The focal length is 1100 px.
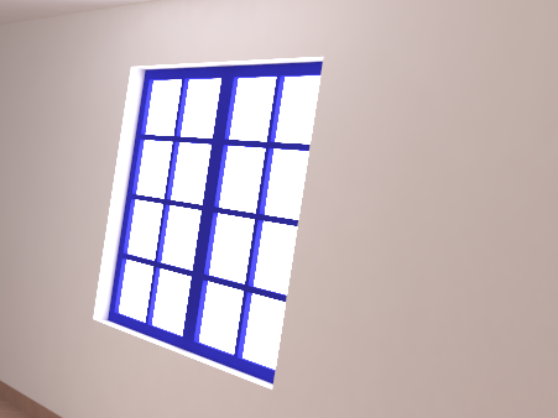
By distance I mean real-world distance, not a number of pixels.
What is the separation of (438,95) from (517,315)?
2.93ft

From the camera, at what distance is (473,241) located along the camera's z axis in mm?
3905

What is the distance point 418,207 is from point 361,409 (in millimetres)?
805

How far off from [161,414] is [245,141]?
4.61 ft

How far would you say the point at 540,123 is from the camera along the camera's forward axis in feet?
12.3

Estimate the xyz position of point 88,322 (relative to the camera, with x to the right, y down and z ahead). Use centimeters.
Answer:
(-107, 64, 612)

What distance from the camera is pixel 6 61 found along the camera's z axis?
24.9 feet

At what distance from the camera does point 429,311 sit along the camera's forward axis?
4.03 metres

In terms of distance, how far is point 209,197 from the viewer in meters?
5.45

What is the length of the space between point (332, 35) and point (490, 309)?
146cm

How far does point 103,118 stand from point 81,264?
856 mm

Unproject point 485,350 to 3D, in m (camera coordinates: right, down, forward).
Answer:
(0.69, 0.48, 3.80)

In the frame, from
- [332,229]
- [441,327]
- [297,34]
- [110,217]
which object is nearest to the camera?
[441,327]

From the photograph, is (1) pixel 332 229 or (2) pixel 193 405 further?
(2) pixel 193 405

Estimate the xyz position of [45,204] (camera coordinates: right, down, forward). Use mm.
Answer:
(-1465, -28, 6777)

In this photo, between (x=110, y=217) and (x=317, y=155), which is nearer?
(x=317, y=155)

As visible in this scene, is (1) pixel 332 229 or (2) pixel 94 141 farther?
(2) pixel 94 141

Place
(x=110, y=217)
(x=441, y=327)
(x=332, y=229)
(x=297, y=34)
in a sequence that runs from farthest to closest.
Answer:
(x=110, y=217), (x=297, y=34), (x=332, y=229), (x=441, y=327)

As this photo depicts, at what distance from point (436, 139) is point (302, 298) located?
93cm

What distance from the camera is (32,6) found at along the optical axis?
672 centimetres

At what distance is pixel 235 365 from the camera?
16.7 feet

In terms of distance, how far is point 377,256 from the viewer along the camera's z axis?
4.28m

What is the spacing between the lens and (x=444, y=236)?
13.2ft
